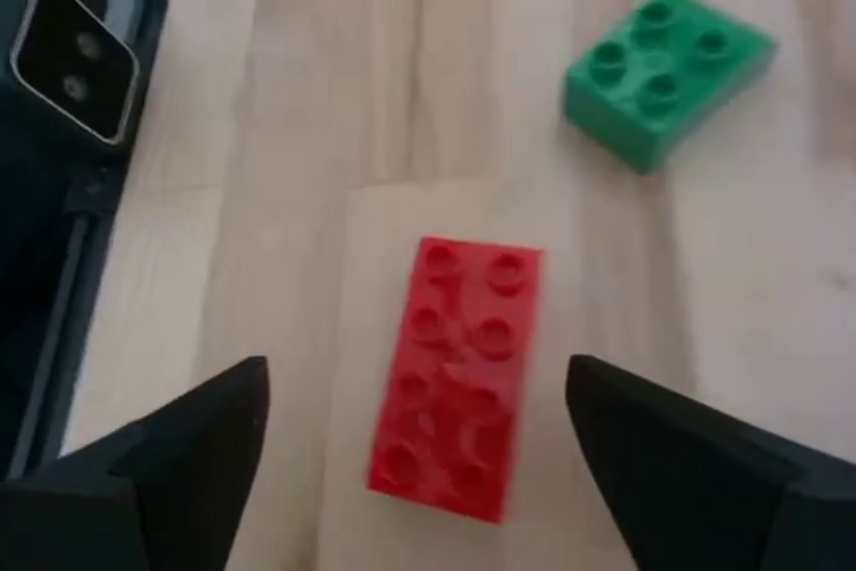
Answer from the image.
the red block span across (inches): 1.1
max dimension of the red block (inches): 2.3
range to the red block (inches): 4.5
